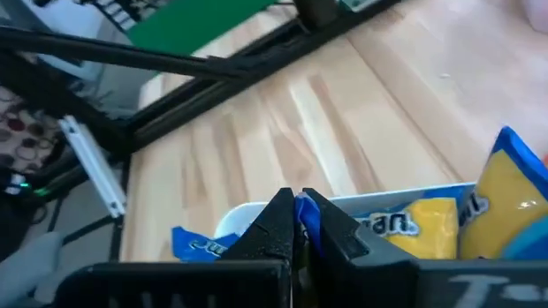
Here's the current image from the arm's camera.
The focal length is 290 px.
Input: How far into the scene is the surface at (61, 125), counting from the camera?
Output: Roughly 15.6 in from the viewpoint.
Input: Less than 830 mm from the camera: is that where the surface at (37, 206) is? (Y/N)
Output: Y
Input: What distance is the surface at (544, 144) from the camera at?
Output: Roughly 8.6 in from the viewpoint.
